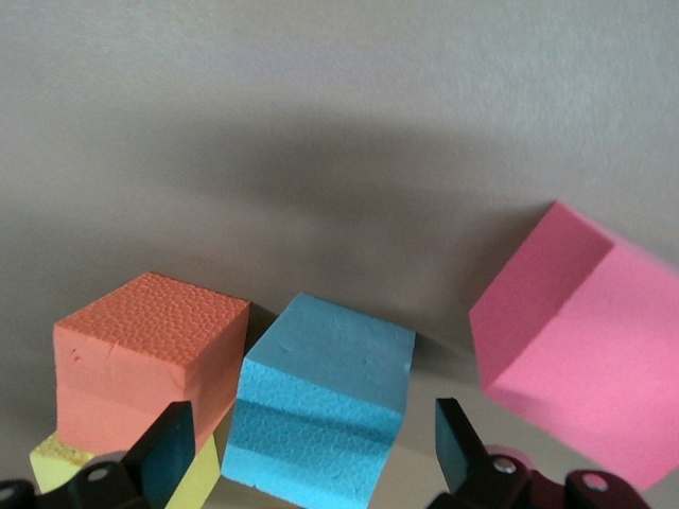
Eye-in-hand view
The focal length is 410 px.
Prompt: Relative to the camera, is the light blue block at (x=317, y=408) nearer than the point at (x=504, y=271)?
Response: Yes.

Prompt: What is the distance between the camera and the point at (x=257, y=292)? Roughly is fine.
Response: 20 cm.

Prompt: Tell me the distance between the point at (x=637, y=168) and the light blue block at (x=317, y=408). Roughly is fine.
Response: 14 cm.

